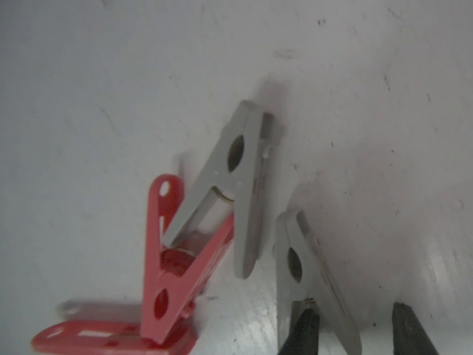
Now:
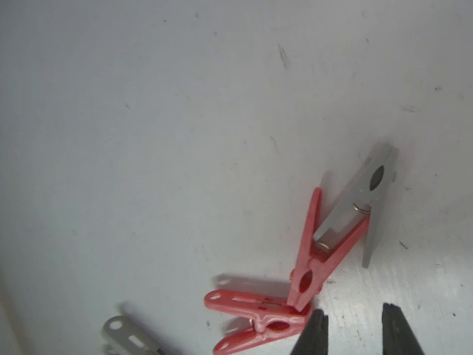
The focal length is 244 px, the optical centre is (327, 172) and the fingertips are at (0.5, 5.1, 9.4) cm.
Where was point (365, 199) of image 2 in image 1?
[224, 184]
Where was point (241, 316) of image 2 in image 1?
out of view
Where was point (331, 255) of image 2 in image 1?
[190, 265]
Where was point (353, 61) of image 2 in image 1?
out of view
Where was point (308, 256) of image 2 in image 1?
[160, 270]
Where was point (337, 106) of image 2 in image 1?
[183, 57]
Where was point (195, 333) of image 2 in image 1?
out of view
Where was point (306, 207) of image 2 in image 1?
[146, 203]
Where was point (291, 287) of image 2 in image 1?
[143, 313]
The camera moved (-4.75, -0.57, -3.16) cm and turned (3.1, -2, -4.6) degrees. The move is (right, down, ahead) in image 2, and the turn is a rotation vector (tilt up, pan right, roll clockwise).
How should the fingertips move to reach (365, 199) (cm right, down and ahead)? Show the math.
Same point in image 1: (224, 184)
Lens distortion: small
Corrected for the turn = (224, 184) rotated by (-3.1, 2, 4.6) degrees = (232, 189)
Shift in x = 232 − 365 = -133 px
Pixels from centre = 232 − 327 = -95 px
Depth = (focal length × move right − pixels from centre × move ahead) / shift = (244 × (-4.75) − (-95) × (-3.16)) / (-133) = (-1159 − 300.2) / (-133) = -1459.2 / (-133) = 11.0 cm
Right of the camera = (x − centre x) × depth / focal length = (365 − 327) × 11.0 / 244 = 1.7 cm
Down from the camera = (y − centre y) × depth / focal length = (199 − 172) × 11.0 / 244 = 1.2 cm
Offset = (right, down, depth) − fingertips = (1.7, 1.2, 11.0) − (0.5, 5.1, 9.4) = (1.2, -3.9, 1.6) cm
Between the fingers? no
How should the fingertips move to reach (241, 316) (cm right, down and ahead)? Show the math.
Same point in image 1: out of view, so can't triangulate
Depth by eye ≈ 11.9 cm
Right of the camera ≈ -4.2 cm
Down from the camera ≈ 6.6 cm
Offset = (right, down, depth) − fingertips = (-4.2, 6.6, 11.9) − (0.5, 5.1, 9.4) = (-4.7, 1.5, 2.5) cm
Between the fingers? no
